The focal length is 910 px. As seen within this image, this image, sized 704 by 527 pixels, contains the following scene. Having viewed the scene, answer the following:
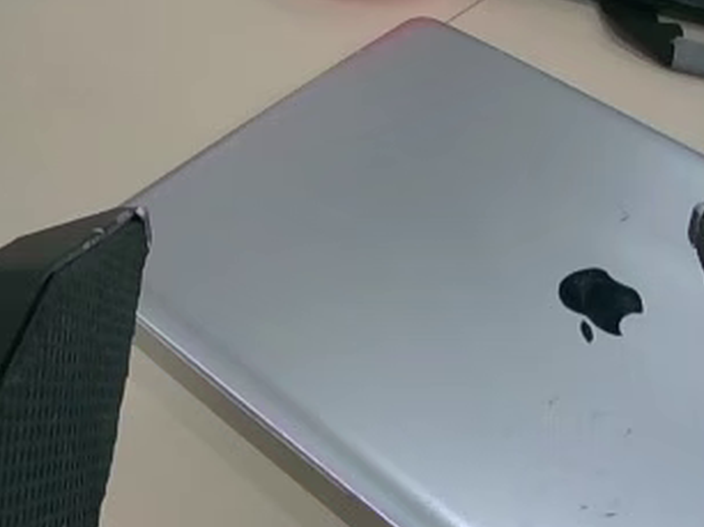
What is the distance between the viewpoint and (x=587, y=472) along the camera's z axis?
28.5 cm

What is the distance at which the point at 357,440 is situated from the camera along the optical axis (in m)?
0.291

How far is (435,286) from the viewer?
33.7 centimetres

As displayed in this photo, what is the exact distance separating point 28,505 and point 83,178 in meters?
0.308

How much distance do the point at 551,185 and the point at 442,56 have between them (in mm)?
89

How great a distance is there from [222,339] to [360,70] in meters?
0.162

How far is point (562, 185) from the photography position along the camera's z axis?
1.227 ft

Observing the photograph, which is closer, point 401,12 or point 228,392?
point 228,392

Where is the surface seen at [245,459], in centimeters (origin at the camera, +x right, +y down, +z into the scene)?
(-3.3, 5.9, 28.3)

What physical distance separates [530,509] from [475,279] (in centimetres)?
9.4

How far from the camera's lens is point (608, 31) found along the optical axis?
0.485 metres

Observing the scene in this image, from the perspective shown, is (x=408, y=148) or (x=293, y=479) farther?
(x=408, y=148)

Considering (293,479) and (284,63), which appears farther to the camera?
(284,63)

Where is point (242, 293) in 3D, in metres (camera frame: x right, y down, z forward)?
(-0.039, 0.010, 0.327)

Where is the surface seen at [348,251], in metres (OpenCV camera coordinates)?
(-0.002, -0.005, 0.346)

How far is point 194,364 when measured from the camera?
304 mm

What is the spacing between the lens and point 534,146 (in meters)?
0.388

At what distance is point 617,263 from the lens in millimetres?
346

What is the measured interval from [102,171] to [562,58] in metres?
0.242

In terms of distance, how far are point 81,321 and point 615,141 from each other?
0.343 meters

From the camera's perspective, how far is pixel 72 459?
3.18 inches
